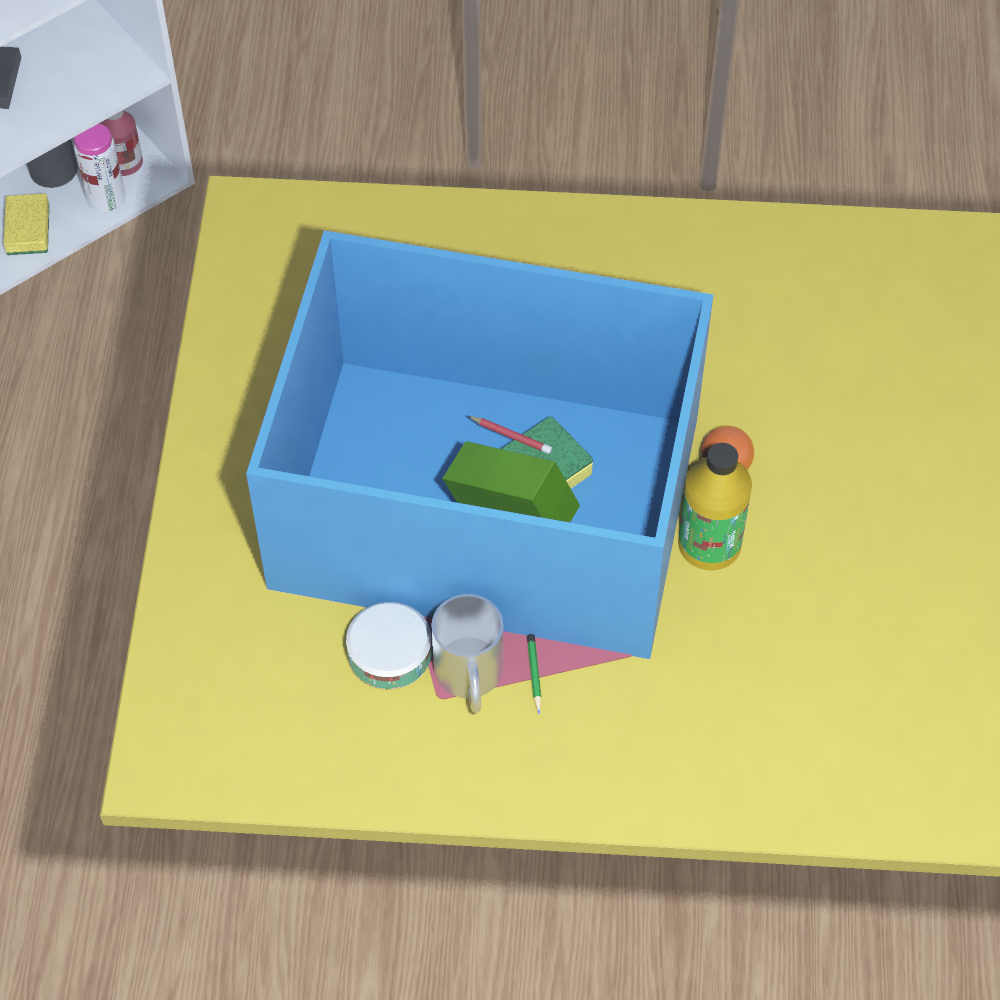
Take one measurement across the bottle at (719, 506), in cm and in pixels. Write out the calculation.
Actual span ≈ 6.4 cm
Endpoints: (683, 501), (747, 511)
Span in the image = √((747 − 683)² + (511 − 501)²) = 65 px
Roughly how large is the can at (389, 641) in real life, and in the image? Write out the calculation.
Actual span ≈ 8.8 cm
Endpoints: (389, 602), (389, 688)
Span in the image = 688 − 602 = 86 px
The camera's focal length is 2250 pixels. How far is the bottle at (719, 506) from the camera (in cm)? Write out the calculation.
Depth = focal length × actual span ÷ span in the image = 2250 × 6.4 ÷ 65 = 221.5 cm
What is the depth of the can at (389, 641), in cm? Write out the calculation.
Depth = focal length × actual span ÷ span in the image = 2250 × 8.8 ÷ 86 = 230.2 cm
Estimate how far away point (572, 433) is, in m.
2.410
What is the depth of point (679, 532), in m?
2.322
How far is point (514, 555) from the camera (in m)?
2.150
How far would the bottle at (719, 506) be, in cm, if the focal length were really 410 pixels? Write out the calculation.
Depth = focal length × actual span ÷ span in the image = 410 × 6.4 ÷ 65 = 40.4 cm
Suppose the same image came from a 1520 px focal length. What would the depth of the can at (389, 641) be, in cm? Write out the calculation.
Depth = focal length × actual span ÷ span in the image = 1520 × 8.8 ÷ 86 = 155.5 cm
